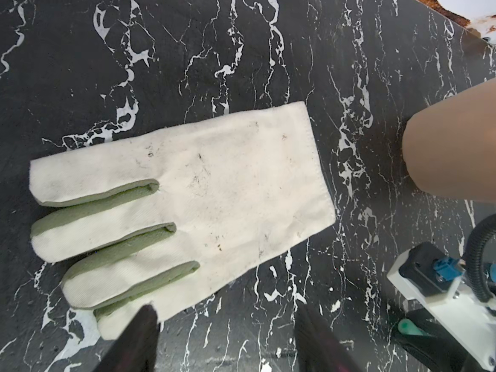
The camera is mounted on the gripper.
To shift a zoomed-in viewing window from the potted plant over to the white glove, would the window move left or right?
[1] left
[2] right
1
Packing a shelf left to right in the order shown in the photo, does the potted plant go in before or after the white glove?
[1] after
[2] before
1
